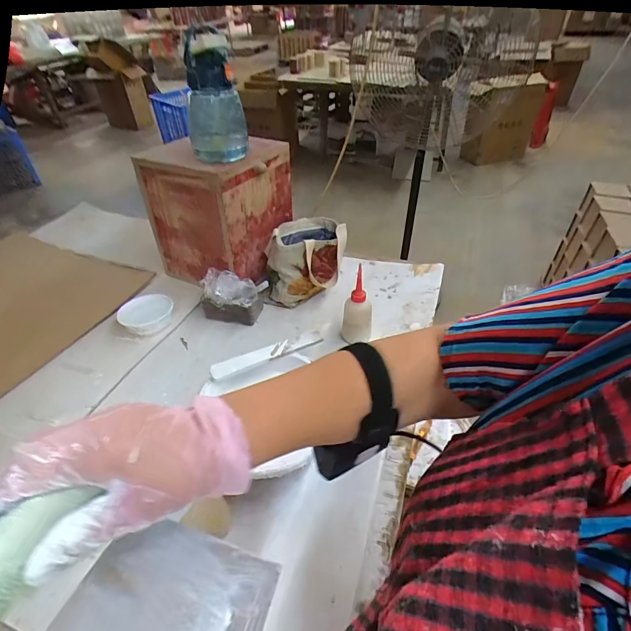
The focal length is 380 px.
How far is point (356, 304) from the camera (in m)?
0.75
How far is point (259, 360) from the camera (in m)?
0.65
